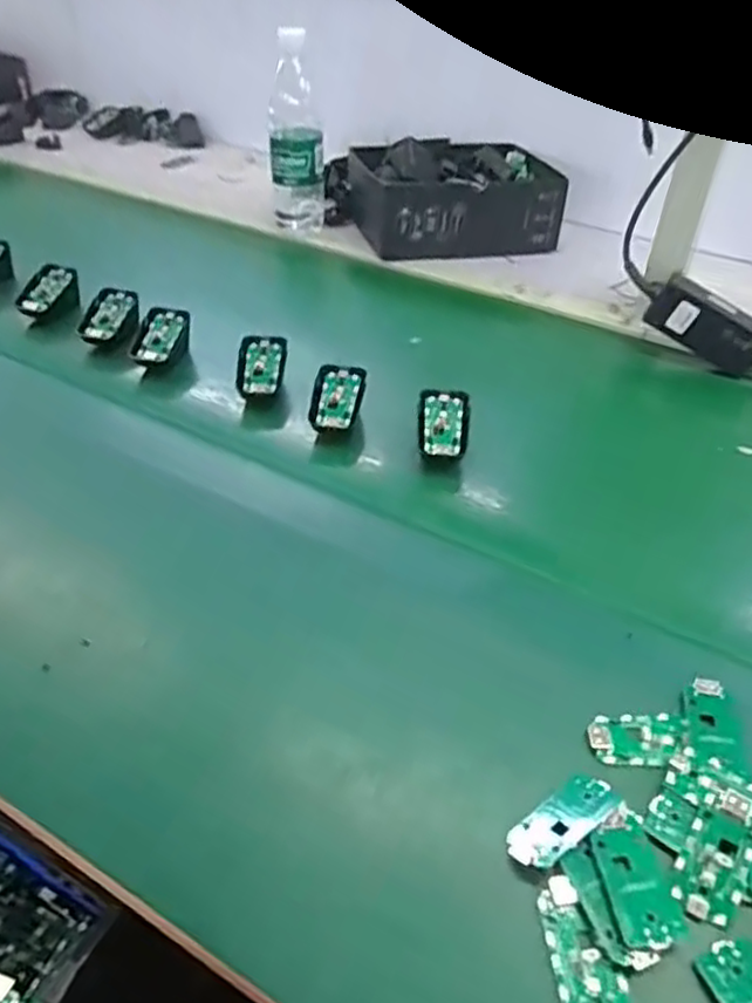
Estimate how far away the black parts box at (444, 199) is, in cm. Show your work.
Opposite edges: (348, 199), (566, 199)
True span ≈ 28.5 cm
Span in the image = 566 - 348 = 218 px
Focal length ≈ 740 px
Depth = focal length · true span / span in the image = 740 · 28.5 / 218 = 96.7 cm
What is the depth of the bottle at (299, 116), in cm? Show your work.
Opposite edges: (297, 27), (295, 231)
True span ≈ 25.1 cm
Span in the image = √((297 - 295)² + (231 - 27)²) = 204 px
Depth = focal length · true span / span in the image = 740 · 25.1 / 204 = 91.0 cm
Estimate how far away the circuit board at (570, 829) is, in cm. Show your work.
Opposite edges: (515, 862), (606, 782)
True span ≈ 6.3 cm
Span in the image = √((606 - 515)² + (862 - 782)²) = 121 px
Depth = focal length · true span / span in the image = 740 · 6.3 / 121 = 38.5 cm
